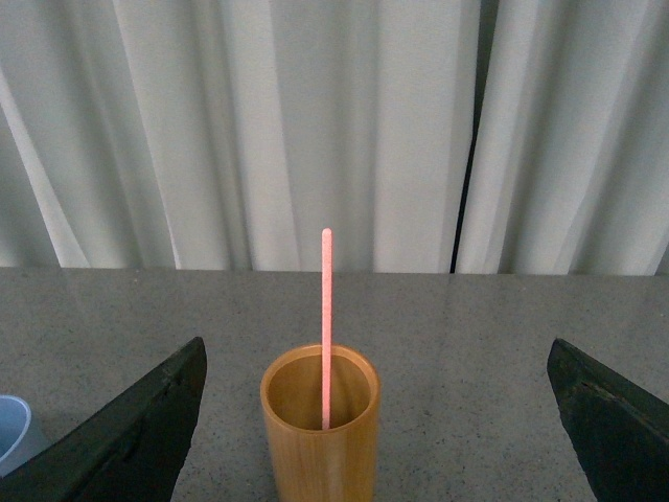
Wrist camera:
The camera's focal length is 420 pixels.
Input: Must the jaws be moved left so they line up with the blue cup?
Output: yes
Input: Along the gripper's pointing direction, would the blue cup lie beyond a 23 cm advance?
Output: no
Input: Tell me the gap between the fingertips and the thin pink chopstick.
Output: 20.0 cm
